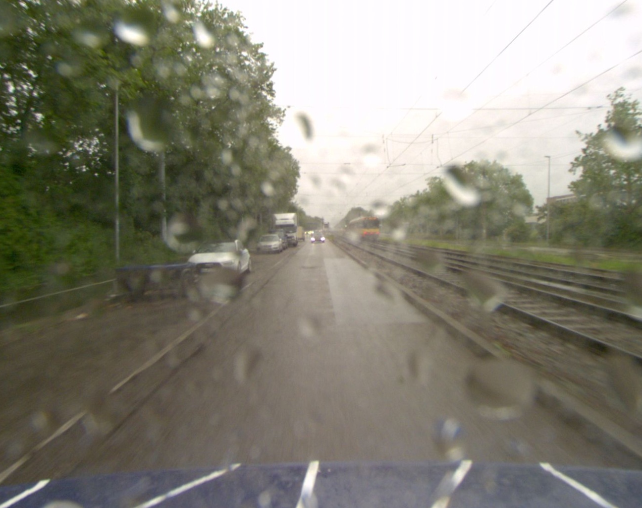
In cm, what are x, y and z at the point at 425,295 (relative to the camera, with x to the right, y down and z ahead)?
(251, 100, 1101)

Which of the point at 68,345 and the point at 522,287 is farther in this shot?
the point at 522,287

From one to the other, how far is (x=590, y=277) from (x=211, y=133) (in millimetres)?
24445

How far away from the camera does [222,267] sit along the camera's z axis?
14.7 meters

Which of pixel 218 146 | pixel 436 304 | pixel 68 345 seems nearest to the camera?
pixel 68 345

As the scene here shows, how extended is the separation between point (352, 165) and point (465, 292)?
17706 mm

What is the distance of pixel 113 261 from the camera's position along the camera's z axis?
728 inches

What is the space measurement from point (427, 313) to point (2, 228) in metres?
11.2

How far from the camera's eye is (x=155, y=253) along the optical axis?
904 inches

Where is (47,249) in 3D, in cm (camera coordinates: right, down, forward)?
(-885, -16, 1441)

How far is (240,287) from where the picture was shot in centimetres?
1402

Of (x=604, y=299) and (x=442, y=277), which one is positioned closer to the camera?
(x=604, y=299)

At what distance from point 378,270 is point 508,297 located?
7270mm

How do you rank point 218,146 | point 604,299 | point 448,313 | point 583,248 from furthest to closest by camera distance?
point 583,248 > point 218,146 > point 604,299 > point 448,313

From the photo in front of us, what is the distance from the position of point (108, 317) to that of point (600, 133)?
1788 inches

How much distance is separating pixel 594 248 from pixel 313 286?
39.2m

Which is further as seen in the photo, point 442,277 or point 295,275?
point 295,275

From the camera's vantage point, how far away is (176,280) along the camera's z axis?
11.1 meters

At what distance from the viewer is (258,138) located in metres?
44.6

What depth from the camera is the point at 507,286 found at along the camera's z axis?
42.5ft

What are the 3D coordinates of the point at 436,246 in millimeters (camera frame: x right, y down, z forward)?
(9561, -680, 37860)

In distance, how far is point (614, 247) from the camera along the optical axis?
4084 cm

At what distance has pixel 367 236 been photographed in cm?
6423
